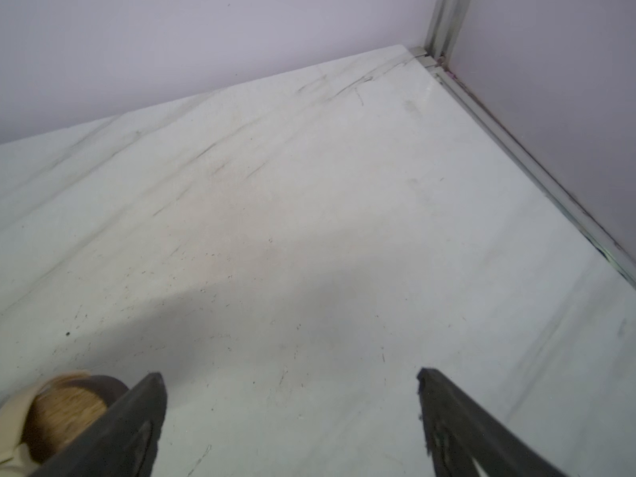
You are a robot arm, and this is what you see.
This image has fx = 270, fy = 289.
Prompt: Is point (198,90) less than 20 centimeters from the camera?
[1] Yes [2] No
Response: 2

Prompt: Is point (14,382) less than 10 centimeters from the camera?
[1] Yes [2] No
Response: 2

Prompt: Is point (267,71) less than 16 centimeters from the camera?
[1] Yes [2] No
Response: 2

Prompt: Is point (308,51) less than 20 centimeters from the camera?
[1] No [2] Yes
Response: 1

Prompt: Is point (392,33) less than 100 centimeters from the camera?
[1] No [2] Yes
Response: 2

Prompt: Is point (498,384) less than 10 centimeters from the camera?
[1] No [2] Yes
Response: 1

